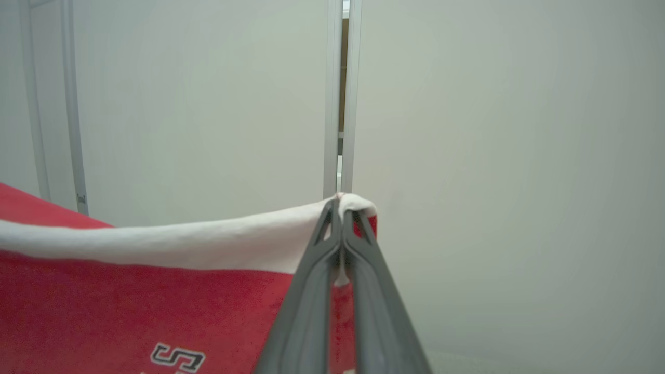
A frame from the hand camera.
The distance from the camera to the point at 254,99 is 71.3 cm.
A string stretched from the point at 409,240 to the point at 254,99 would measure 57.3 cm.
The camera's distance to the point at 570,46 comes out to 53.6 cm.
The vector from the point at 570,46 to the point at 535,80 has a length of 9.7 cm.
